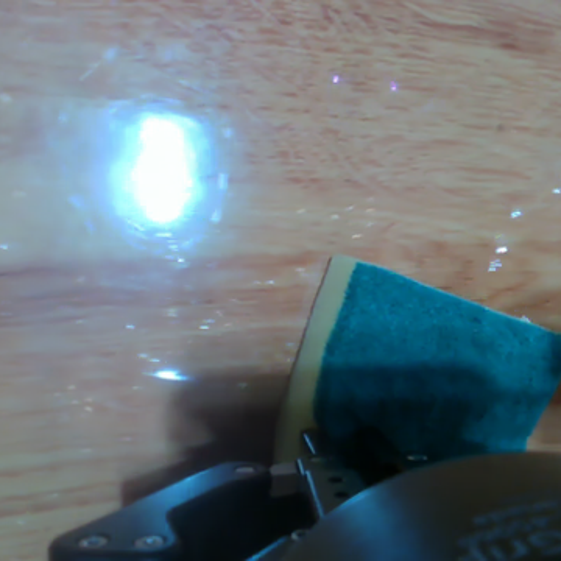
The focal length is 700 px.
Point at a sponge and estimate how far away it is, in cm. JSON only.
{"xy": [427, 368], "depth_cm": 22.0}
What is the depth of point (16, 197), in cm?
22.8
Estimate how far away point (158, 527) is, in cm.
11.0
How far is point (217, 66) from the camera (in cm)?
23.2
